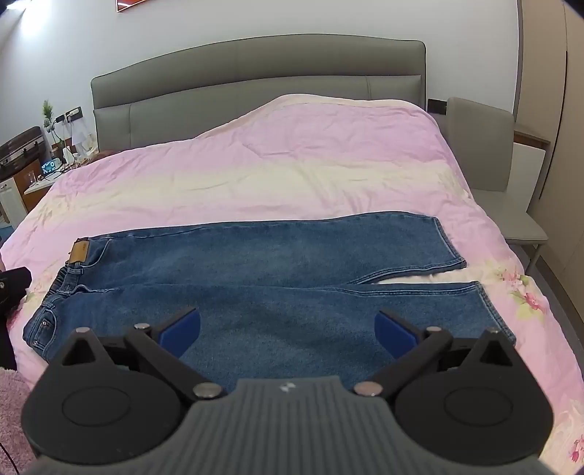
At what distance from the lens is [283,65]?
3.624ft

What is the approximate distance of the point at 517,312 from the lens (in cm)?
35.7

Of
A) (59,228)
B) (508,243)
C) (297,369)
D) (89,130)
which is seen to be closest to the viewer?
(297,369)

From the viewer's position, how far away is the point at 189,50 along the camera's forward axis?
106.6 centimetres

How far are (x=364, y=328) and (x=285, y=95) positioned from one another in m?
1.10

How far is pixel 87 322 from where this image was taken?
1.230 ft

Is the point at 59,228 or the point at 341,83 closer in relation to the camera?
the point at 59,228

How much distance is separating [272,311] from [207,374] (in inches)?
5.38

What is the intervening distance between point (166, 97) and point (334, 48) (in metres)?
0.89

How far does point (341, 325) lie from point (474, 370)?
32.6 cm

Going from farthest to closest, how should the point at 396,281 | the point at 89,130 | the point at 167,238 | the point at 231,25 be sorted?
the point at 89,130
the point at 231,25
the point at 167,238
the point at 396,281

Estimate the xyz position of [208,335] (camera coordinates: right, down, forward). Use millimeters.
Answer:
(-126, 138, 392)

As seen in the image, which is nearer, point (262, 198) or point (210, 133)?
point (262, 198)

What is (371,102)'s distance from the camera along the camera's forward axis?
102.4 centimetres

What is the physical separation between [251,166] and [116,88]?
3.703 feet

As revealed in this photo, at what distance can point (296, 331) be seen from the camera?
38.0 centimetres

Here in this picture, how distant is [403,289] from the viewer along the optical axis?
44.7 centimetres

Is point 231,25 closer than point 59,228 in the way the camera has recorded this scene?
No

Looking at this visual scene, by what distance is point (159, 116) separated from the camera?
3.918 feet

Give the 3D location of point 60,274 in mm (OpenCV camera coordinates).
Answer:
(-553, 67, 478)

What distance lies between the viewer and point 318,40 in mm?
1038

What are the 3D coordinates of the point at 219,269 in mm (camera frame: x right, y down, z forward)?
(-142, 46, 530)

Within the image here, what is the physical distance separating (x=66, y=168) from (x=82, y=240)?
1332 millimetres
